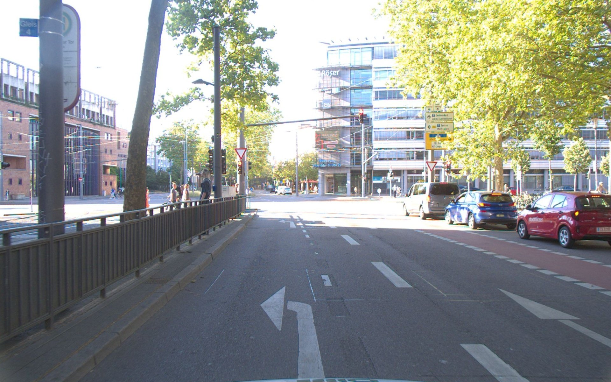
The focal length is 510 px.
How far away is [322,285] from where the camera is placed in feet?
26.8

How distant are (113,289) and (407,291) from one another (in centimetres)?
422

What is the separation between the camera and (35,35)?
568 centimetres

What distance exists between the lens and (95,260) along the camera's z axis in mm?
6076

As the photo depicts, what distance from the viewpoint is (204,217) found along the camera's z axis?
46.0 feet

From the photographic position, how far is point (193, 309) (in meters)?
6.44

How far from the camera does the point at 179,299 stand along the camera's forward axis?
6909mm

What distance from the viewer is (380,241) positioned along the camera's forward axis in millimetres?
14916

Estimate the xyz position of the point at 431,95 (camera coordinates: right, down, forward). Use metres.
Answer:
(8.15, -5.89, 34.54)

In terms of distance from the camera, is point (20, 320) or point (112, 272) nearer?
point (20, 320)

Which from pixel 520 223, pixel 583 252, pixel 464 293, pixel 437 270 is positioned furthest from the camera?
pixel 520 223

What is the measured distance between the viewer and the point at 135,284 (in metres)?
7.26

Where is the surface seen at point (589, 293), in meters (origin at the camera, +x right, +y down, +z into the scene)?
(4.19, 1.51, 7.70)

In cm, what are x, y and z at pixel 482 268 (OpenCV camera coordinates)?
(339, 152, 1014)

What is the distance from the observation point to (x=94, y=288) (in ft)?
19.6

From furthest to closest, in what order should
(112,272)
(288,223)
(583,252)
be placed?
(288,223) > (583,252) > (112,272)

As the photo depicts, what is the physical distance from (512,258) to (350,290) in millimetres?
5356

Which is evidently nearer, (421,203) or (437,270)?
(437,270)

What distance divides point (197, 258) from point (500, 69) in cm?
1796

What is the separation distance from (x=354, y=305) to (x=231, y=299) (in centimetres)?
167

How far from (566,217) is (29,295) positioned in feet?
44.1

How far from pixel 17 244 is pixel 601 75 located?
29.3 meters

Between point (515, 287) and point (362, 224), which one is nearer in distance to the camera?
point (515, 287)
